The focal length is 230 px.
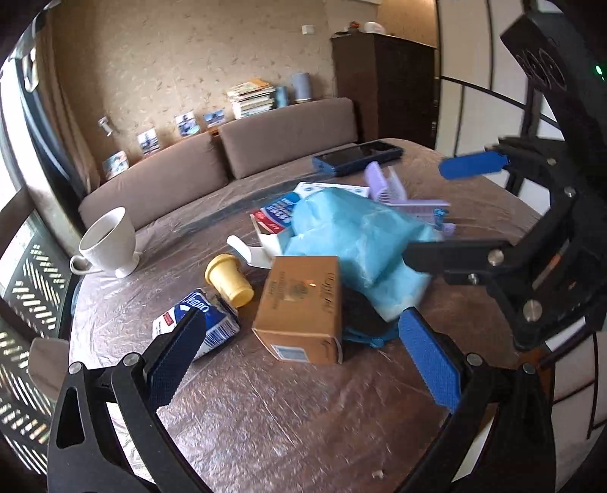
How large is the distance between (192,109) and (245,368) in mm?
1574

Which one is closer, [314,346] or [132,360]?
[132,360]

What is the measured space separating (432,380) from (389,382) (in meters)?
0.078

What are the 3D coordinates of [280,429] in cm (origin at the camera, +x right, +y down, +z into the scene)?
(-1.4, 12.0, 11.9)

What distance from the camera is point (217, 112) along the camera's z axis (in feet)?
4.081

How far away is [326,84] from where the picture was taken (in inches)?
59.26

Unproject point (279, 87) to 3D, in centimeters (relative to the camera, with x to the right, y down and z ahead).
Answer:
(-14.7, -106.0, 127.8)

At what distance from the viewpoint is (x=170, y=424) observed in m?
0.119

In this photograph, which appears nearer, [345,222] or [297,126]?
[345,222]

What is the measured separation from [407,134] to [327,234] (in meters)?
1.834

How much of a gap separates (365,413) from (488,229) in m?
0.246

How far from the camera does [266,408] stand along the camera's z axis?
0.430ft

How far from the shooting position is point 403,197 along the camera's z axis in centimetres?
24.4

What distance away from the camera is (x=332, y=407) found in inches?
5.01

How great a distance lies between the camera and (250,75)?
1235 millimetres

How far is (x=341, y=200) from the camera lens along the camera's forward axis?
0.597 ft

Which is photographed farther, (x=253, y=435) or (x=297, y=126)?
(x=297, y=126)

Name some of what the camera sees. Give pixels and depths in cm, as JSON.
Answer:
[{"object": "small yellow bottle", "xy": [229, 280], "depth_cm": 18.8}]
